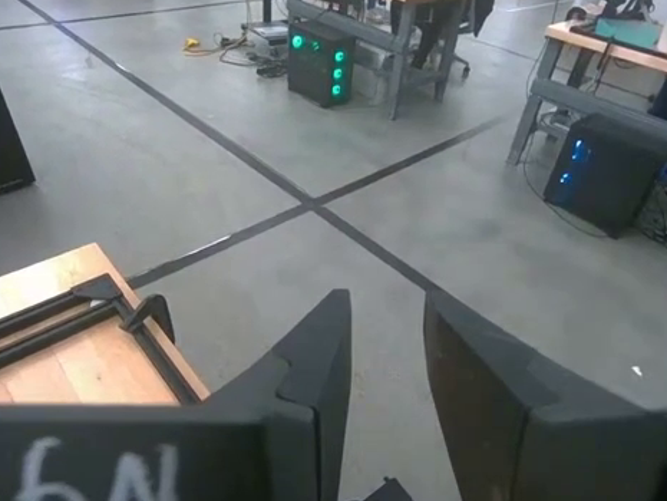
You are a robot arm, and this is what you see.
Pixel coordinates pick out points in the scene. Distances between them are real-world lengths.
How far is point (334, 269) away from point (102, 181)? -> 4.7 feet
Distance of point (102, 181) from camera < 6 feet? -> No
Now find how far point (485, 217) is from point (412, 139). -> 3.1 feet
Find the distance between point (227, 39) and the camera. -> 15.3 feet
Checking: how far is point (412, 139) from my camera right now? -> 10.9 feet
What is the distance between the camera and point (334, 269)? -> 7.2 feet
